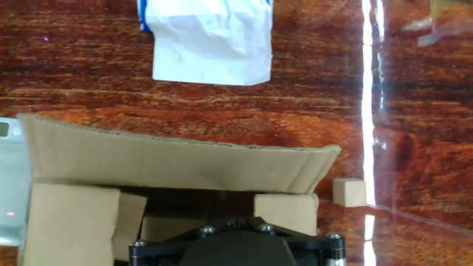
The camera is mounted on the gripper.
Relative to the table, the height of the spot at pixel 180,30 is 3 centimeters.
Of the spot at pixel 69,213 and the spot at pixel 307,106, the spot at pixel 69,213 is higher.
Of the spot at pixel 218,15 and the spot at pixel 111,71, the spot at pixel 218,15 is higher.
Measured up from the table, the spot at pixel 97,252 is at 14 centimeters.
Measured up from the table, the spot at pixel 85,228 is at 14 centimeters.
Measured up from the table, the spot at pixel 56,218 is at 14 centimeters.
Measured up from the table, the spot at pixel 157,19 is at 4 centimeters.
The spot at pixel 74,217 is 14 centimeters above the table.
